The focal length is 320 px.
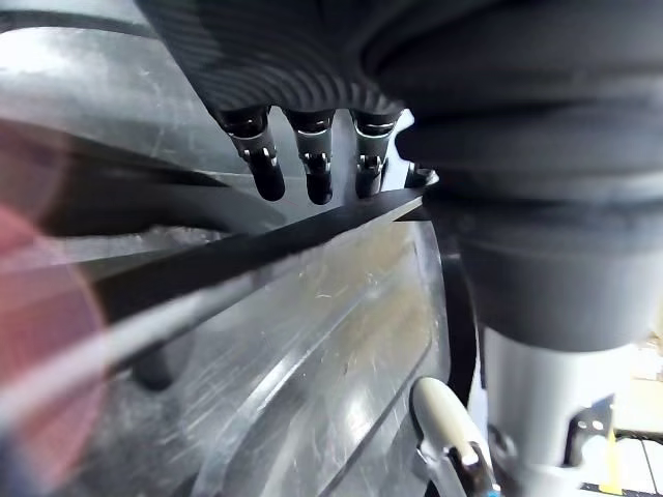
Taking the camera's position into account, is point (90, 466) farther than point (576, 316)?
Yes

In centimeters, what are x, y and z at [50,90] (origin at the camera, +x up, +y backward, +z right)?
(6.3, -11.5, -10.3)

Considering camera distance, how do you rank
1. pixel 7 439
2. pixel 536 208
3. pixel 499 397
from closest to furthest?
pixel 536 208 → pixel 499 397 → pixel 7 439

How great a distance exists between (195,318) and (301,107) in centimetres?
6.2

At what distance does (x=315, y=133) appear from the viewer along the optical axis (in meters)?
0.13

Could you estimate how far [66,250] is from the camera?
0.12 meters

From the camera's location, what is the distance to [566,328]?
2.28 inches

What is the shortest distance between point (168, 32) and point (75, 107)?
8.4cm

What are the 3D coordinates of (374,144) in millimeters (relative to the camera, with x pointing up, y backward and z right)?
(52, -137, 15)

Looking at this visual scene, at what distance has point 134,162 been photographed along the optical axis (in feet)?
0.45

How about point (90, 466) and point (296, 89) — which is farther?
point (90, 466)

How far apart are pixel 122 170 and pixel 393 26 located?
127 mm

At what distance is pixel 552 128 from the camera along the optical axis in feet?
0.15

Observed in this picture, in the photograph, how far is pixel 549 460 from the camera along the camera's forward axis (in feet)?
0.24

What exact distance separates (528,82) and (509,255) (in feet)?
0.09

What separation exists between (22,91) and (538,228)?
0.16 metres

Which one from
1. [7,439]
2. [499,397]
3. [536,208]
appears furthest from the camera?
[7,439]

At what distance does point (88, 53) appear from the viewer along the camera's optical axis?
123 mm

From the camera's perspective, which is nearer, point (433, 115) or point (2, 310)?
point (433, 115)

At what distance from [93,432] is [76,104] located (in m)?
0.12

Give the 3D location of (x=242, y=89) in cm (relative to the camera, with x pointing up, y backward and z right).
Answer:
(4.4, -8.1, -2.4)

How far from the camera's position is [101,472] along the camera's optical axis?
126 millimetres

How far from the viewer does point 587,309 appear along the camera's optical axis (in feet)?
0.18
